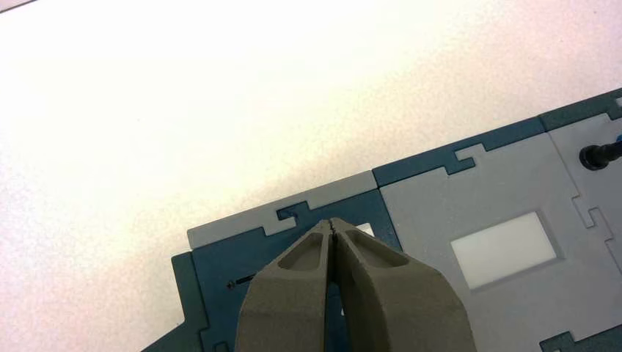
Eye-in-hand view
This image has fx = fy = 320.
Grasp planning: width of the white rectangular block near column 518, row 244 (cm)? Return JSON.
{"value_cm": 2.5}
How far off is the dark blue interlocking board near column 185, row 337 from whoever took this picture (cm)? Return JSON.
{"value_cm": 14.9}
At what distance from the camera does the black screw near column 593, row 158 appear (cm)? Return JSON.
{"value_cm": 16.4}
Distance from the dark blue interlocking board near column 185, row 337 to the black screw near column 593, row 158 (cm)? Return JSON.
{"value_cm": 22.4}
